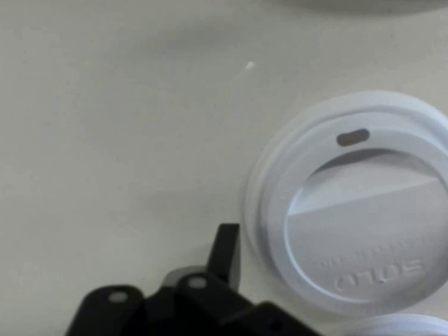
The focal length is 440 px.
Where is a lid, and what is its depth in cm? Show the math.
Location: (368, 210)
Edge pixels: (289, 122), (443, 283)
Span in the image = sqrt((443 - 289)^2 + (283 - 122)^2) = 223 px
Actual span: about 8.7 cm
Depth = focal length * actual span / span in the image = 440 * 8.7 / 223 = 17.2 cm
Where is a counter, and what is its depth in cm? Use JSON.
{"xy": [38, 180], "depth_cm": 17.3}
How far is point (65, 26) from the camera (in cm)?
15.4
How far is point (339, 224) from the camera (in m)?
0.166
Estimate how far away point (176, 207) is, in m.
0.177
